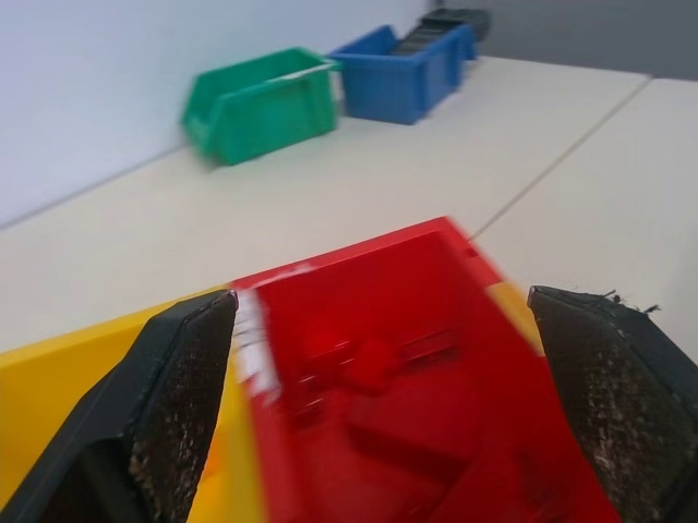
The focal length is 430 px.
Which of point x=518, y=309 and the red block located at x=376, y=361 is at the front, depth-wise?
point x=518, y=309
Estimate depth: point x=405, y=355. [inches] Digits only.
10.4
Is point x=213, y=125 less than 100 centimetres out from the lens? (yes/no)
Yes.
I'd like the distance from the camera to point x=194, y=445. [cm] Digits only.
7.4
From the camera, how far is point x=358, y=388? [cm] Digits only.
24.9
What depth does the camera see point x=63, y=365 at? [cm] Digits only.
22.1
